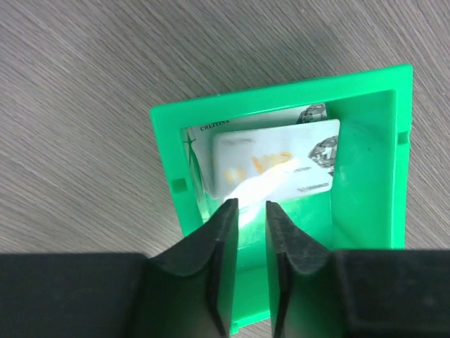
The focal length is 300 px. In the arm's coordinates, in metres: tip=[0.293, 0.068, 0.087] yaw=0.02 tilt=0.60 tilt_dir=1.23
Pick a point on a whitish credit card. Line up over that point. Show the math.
Whitish credit card: pixel (273, 163)
Where the gripper would land: (236, 182)
Gap right in the image ≈ 0.024 m
Gap up in the image ≈ 0.010 m
Image right, in the arm's axes = (cos(yaw), sin(yaw)) = (cos(0.02), sin(0.02)) = (1.000, 0.020)
Image up, in the arm's axes = (-sin(yaw), cos(yaw)) = (-0.020, 1.000)
Move = gap right × image right + gap up × image up = 0.024 × (1.000, 0.020) + 0.010 × (-0.020, 1.000) = (0.024, 0.010) m
Goal = tip + move = (0.293, 0.068) + (0.024, 0.010) = (0.317, 0.078) m
Distance to move = √(0.024² + 0.010²) = 0.026 m
Lined up already (within 0.02 m)? 0.026 ≥ 0.02, so no
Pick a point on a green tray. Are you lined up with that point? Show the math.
Green tray: pixel (351, 216)
Where the gripper would land: (236, 182)
Gap right in the image ≈ 0.082 m
Gap up in the image ≈ -0.034 m
Image right, in the arm's axes = (cos(yaw), sin(yaw)) = (cos(0.02), sin(0.02)) = (1.000, 0.020)
Image up, in the arm's axes = (-sin(yaw), cos(yaw)) = (-0.020, 1.000)
Move = gap right × image right + gap up × image up = 0.082 × (1.000, 0.020) + (-0.034) × (-0.020, 1.000) = (0.083, -0.032) m
Goal = tip + move = (0.293, 0.068) + (0.083, -0.032) = (0.376, 0.036) m
Distance to move = √(0.083² + (-0.032)²) = 0.089 m
Lined up (within 0.02 m)? 0.089 ≥ 0.02, so no
